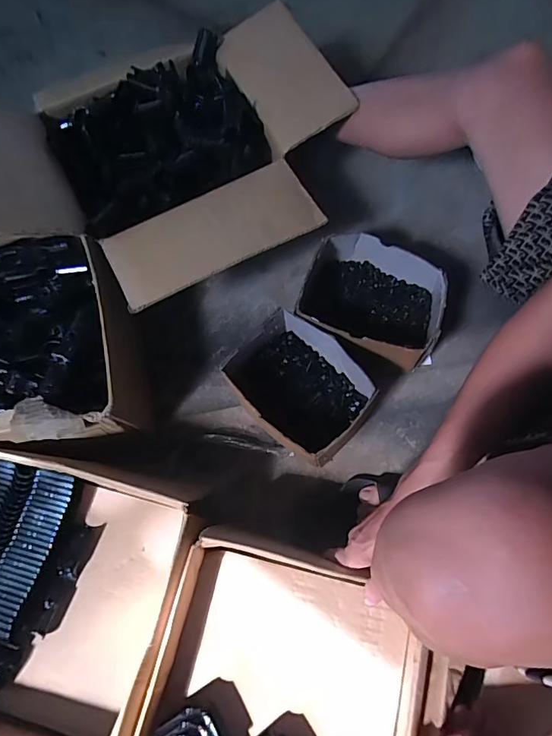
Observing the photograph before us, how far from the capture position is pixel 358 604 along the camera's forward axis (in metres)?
0.537

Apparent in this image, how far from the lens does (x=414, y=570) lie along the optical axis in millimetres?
218

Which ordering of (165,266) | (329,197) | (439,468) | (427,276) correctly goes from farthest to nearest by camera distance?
(329,197)
(427,276)
(165,266)
(439,468)

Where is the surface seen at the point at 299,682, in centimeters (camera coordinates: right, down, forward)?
(2.8, 36.3, 51.2)

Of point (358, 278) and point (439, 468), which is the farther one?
point (358, 278)

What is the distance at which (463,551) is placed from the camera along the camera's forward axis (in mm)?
207

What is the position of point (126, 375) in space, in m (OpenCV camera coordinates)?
(-0.218, 0.013, 0.684)

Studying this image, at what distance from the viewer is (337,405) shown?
2.261ft

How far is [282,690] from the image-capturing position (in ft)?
1.676

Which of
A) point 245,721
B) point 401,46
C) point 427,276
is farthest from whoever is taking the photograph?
point 401,46

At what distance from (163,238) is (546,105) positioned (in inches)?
20.20

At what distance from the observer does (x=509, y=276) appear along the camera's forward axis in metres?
0.556

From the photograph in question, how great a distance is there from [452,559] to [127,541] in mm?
479

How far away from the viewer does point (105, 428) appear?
62.9cm

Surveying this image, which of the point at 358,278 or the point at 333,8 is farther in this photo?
the point at 333,8

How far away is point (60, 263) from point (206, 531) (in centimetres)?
45.2

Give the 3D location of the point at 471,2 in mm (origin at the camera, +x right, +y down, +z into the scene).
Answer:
(446, -824, 1039)

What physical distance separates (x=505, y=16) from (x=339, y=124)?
2.214 feet

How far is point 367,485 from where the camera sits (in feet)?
2.136

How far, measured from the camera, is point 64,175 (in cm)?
68.5

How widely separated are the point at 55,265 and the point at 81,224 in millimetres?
90

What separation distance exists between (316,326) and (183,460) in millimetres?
276

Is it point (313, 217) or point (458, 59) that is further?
point (458, 59)
